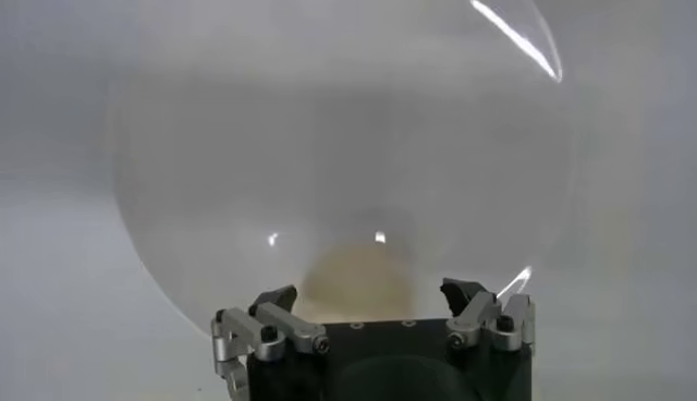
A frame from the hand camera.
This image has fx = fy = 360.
Q: what depth is the surface at [282, 153] at
A: Close to 249 mm.
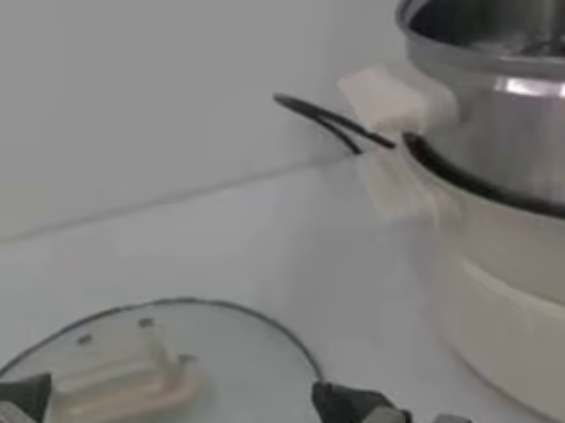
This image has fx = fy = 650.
Q: what depth is the surface at [548, 256] at
A: Close to 348 mm.
